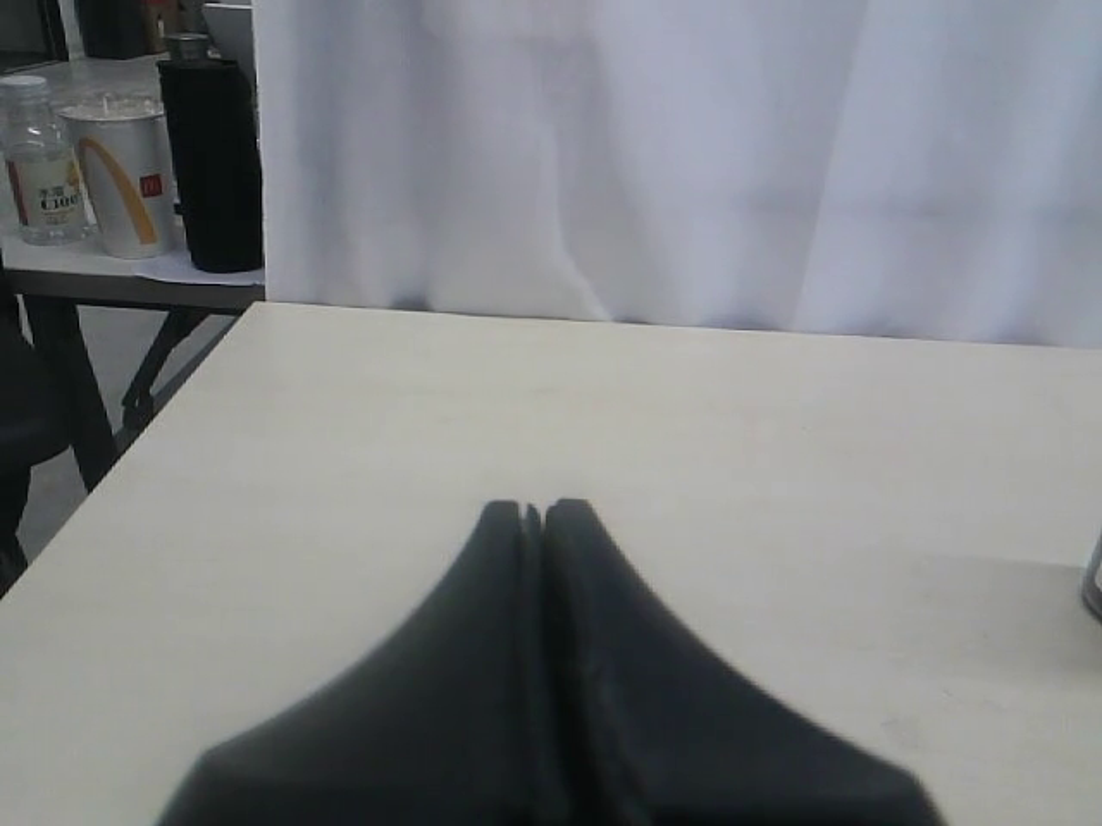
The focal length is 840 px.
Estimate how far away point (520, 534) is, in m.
0.105
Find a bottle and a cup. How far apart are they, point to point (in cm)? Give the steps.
Bottle: at (40, 162), depth ≈ 93.7 cm
Cup: at (116, 133), depth ≈ 87.8 cm
Gap in the image plane ≈ 11.4 cm
Depth gap = 93.7 - 87.8 = 5.9 cm
Distance = √(gap in the image plane² + depth gap²) = √(11.4² + 5.9²) = 12.8 cm
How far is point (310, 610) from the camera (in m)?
0.391
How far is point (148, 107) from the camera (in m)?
0.924
